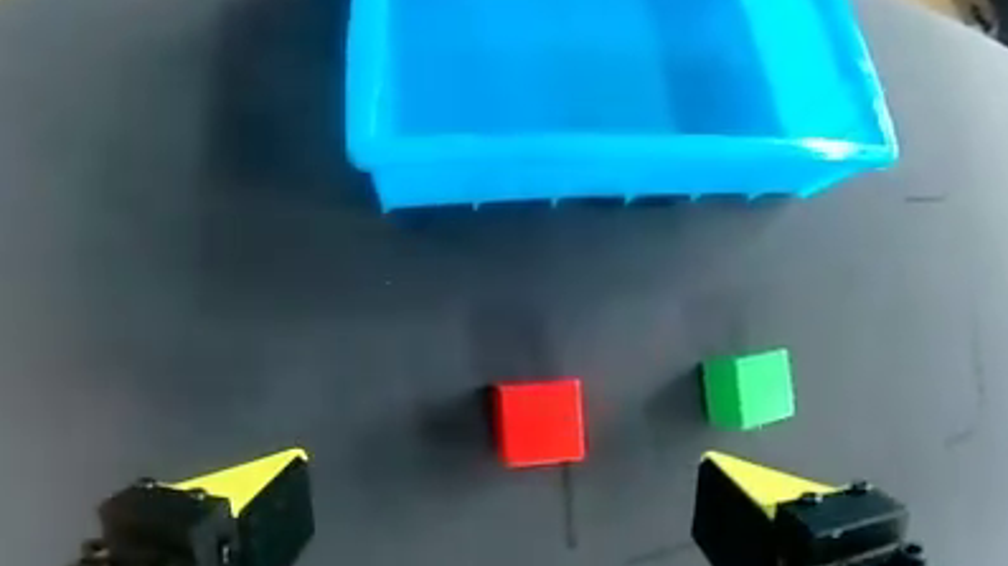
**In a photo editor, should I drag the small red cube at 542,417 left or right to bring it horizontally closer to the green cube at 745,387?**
Right.

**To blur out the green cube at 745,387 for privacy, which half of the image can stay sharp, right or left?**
Left.

